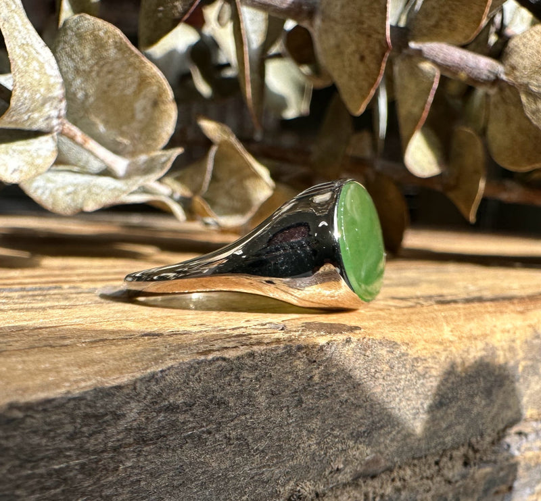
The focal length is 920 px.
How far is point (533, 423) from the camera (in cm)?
9.9
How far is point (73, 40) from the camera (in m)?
0.10
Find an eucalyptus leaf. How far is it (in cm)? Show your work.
Position in the image: (91, 186)
Edges: (30, 197), (178, 153)
Size in pixels = √((178 − 30)² + (197 − 153)²) = 154 px
Actual size ≈ 1.7 cm
Depth = focal length × actual size ÷ size in pixels = 920 × 1.7 ÷ 154 = 10.2 cm
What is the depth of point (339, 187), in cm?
9.0
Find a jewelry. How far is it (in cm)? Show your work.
Position in the image: (291, 254)
Edges: (126, 291), (380, 236)
Size in pixels = √((380 − 126)² + (291 − 236)²) = 260 px
Actual size ≈ 2.5 cm
Depth = focal length × actual size ÷ size in pixels = 920 × 2.5 ÷ 260 = 8.8 cm
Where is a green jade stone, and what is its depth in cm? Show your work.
Position in the image: (360, 241)
Edges: (351, 181), (368, 300)
Size in pixels = √((368 − 351)² + (300 − 181)²) = 120 px
Actual size ≈ 1.2 cm
Depth = focal length × actual size ÷ size in pixels = 920 × 1.2 ÷ 120 = 9.2 cm
